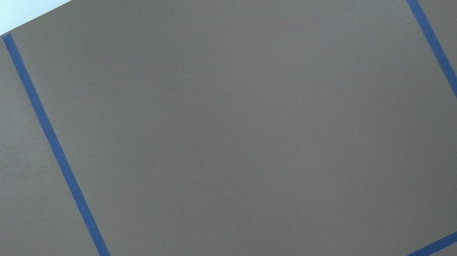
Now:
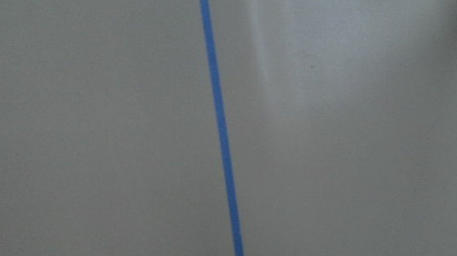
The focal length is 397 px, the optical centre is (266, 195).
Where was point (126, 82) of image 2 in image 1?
[309, 3]
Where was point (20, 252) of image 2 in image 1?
[270, 200]
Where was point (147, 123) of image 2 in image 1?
[344, 37]
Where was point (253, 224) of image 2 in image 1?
out of view
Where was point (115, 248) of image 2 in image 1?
[356, 172]
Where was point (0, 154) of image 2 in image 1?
[220, 115]
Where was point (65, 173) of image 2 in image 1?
[284, 113]
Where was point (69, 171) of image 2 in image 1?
[287, 110]
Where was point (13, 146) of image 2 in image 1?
[229, 104]
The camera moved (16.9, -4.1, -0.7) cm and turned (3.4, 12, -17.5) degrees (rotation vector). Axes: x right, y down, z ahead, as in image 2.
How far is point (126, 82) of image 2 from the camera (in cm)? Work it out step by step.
Match in image 1: (309, 3)
Lens distortion: small
Without the rotation = (309, 3) rotated by (-3.4, -12, 17.5) degrees = (277, 42)
Disparity in x = 277 - 126 = 151 px
Pixels from centre = 277 - 266 = 11 px
Depth = (focal length * move right - pixels from centre * move ahead) / disparity = (397 * 16.9 - 11 * (-0.7)) / 151 = (6709.3 - (-7.7)) / 151 = 6717 / 151 = 44.5 cm
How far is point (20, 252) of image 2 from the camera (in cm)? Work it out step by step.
Match in image 1: (270, 200)
Lens distortion: small
Without the rotation = (270, 200) rotated by (-3.4, -12, 17.5) degrees = (182, 212)
Disparity in x = 182 - 20 = 162 px
Pixels from centre = 182 - 266 = -84 px
Depth = (focal length * move right - pixels from centre * move ahead) / disparity = (397 * 16.9 - (-84) * (-0.7)) / 162 = (6709.3 - 58.8) / 162 = 6650.5 / 162 = 41.1 cm
